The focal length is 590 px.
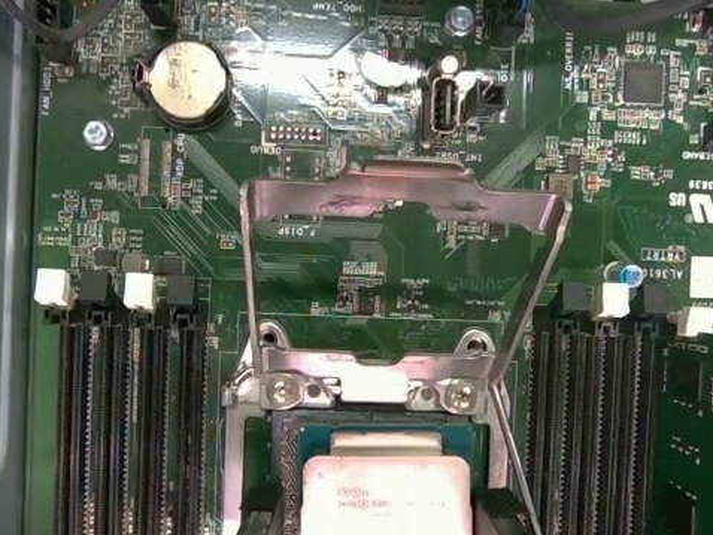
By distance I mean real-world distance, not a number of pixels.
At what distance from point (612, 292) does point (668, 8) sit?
0.259 feet

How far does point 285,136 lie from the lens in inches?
6.24

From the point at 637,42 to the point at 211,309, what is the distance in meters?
0.138

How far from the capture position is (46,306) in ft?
0.461

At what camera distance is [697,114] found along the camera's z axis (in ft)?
0.545

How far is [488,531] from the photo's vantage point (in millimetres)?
125

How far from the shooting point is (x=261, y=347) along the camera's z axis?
0.156 meters

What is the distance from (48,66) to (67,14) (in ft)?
0.048

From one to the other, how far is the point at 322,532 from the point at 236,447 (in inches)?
1.26

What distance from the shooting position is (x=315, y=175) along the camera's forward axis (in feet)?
0.522

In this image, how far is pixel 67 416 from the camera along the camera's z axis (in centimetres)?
15.1

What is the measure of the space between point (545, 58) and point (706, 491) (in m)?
0.117

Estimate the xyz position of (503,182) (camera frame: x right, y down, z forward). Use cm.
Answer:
(4.0, -2.3, 16.3)

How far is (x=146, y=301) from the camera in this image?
0.453ft

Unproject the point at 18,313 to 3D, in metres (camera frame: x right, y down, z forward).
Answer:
(-0.087, 0.012, 0.149)

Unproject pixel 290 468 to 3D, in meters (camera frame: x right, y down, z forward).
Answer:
(-0.017, 0.053, 0.152)

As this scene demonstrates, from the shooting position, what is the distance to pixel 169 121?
154 mm

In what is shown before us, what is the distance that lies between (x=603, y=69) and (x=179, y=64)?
11.4 centimetres
